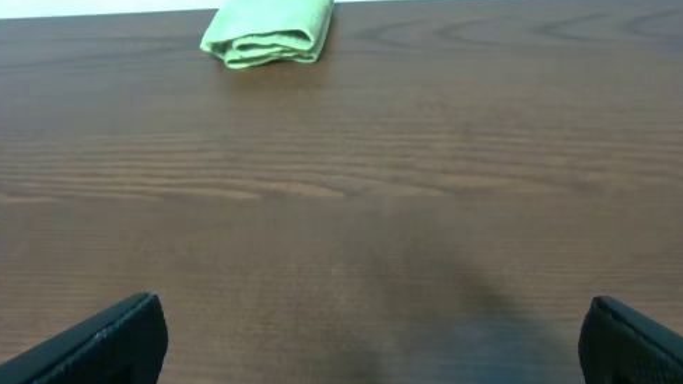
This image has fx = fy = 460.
Is the green cloth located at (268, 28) located on the left relative to the gripper in this image? Answer: Yes
Approach-axis distance from fingertips to the green cloth, please. Use cm. Round it. Just the number. Answer: 39
